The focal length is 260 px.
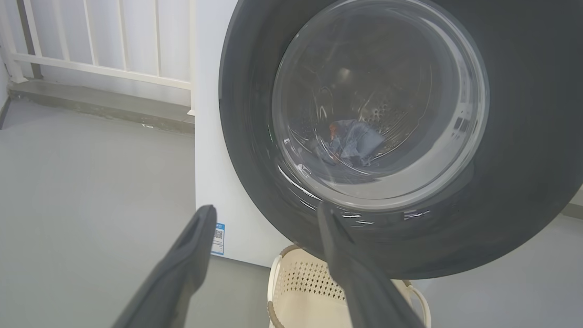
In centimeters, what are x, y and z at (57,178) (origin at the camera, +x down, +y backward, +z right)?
(5.1, -86.1, -84.9)

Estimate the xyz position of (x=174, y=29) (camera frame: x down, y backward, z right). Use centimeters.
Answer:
(-65.4, -124.0, -56.3)

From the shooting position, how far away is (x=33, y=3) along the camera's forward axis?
3.994ft

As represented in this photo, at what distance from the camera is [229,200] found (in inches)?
22.86

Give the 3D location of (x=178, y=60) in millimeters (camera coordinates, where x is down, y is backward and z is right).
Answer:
(-535, -1316, -580)

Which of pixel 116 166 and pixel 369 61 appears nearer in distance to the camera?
pixel 369 61

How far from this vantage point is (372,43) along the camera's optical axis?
1.426ft

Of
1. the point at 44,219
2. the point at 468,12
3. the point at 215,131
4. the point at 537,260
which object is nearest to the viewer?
the point at 468,12

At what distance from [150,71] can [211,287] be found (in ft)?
4.060

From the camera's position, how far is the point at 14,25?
1.247 metres

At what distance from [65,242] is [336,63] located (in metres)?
0.804

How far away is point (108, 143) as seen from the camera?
3.816 ft

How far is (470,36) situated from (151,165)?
3.608 feet

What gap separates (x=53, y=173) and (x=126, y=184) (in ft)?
0.911

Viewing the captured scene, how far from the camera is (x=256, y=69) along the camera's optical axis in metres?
0.440

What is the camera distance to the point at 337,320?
0.589m

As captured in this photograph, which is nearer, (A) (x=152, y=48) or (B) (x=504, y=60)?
(B) (x=504, y=60)

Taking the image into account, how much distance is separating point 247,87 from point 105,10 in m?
1.312

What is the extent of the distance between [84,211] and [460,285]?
118.5 cm

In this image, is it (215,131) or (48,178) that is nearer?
(215,131)

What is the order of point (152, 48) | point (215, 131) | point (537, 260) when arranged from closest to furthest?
point (215, 131) → point (537, 260) → point (152, 48)

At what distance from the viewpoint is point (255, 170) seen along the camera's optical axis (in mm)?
507

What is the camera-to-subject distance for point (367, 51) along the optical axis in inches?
17.42
